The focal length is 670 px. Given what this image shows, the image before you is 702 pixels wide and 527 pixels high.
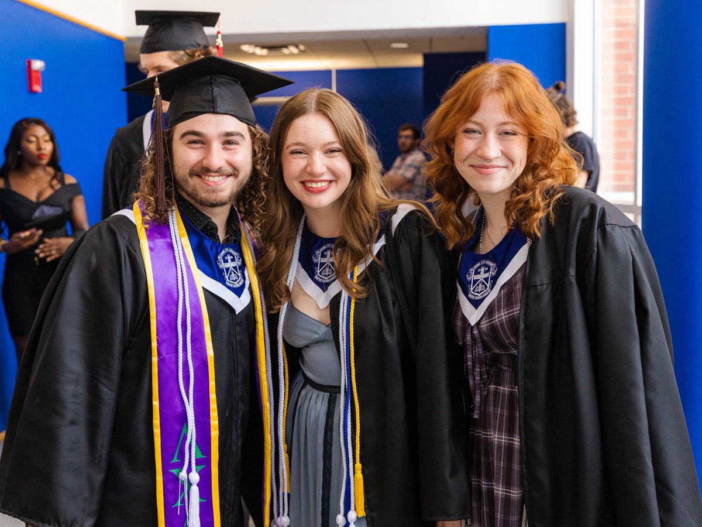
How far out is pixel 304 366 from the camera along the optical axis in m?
1.96

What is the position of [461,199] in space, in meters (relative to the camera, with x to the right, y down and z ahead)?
(0.32, -0.19, 1.97)

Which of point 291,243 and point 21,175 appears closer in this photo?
point 291,243

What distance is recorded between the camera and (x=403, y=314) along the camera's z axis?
1825 millimetres

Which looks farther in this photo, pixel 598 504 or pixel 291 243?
pixel 291 243

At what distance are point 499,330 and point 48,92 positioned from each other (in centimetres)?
445

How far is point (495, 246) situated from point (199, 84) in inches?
38.0

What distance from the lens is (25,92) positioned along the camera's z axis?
4.67 m

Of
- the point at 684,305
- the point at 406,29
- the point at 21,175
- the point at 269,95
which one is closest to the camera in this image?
the point at 684,305

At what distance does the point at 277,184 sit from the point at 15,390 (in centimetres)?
92

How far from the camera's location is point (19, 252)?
158 inches

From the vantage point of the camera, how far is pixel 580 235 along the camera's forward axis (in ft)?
5.15

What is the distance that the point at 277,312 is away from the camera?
6.46 ft

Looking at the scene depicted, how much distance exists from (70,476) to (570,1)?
593cm

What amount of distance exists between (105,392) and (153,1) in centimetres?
570

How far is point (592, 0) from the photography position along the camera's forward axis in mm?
5836

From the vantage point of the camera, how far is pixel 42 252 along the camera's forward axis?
405 cm

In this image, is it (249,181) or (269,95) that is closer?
(249,181)

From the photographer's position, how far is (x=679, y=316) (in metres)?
1.94

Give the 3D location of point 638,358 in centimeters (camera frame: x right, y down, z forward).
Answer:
(65, 21, 152)

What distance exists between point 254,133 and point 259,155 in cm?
7

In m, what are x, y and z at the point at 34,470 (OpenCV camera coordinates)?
(-0.75, 0.49, 1.59)

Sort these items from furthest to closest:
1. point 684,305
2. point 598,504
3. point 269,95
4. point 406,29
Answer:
point 269,95, point 406,29, point 684,305, point 598,504
